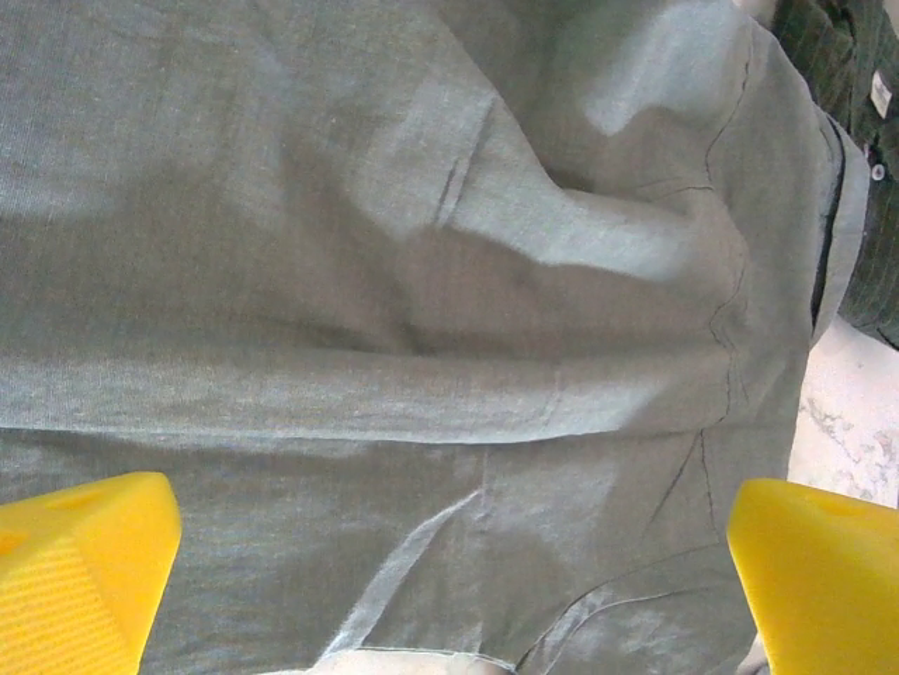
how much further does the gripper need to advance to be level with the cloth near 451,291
144 millimeters
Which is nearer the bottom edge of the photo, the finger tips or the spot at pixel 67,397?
The finger tips
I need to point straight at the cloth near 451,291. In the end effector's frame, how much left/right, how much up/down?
2 millimeters left, 27 millimeters down
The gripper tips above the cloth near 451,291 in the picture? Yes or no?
No
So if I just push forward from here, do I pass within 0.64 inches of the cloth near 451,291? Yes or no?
No
